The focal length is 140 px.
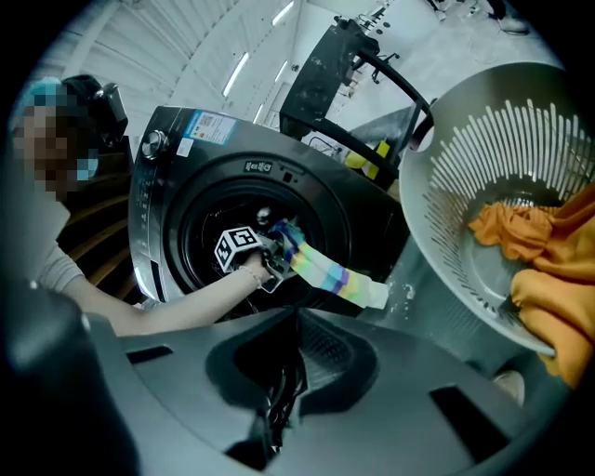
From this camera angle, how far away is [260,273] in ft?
0.967

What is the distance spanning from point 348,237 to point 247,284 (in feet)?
0.889

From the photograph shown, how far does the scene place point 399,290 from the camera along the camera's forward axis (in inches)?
15.15

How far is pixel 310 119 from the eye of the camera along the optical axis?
0.390 meters

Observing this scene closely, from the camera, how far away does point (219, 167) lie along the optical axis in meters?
0.249

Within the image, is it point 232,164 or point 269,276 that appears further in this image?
point 269,276

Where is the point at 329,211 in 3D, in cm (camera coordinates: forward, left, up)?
(33.3, -7.2, 6.7)

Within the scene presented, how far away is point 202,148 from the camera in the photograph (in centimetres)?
22.1

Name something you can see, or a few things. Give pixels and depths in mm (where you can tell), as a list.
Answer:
- striped cloth (328, 271)
- washing machine (185, 139): 208 mm

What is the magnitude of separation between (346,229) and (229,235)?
28.5 centimetres

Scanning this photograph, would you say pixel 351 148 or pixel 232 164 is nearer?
pixel 232 164

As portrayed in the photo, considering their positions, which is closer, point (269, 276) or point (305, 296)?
point (269, 276)

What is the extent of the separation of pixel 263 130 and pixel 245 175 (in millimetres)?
101

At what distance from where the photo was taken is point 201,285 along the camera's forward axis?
0.336 m

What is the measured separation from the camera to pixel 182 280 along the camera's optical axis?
1.036 feet

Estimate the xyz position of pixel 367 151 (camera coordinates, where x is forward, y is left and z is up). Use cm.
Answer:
(47.9, -27.3, 35.5)

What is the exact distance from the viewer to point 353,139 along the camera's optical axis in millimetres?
449

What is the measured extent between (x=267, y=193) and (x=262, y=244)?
11.3 centimetres
